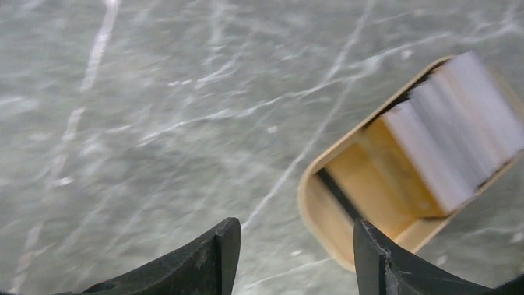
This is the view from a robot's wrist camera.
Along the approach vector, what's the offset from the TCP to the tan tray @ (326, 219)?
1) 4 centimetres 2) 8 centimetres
2

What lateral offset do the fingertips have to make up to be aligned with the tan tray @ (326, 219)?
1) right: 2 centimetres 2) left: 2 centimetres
1

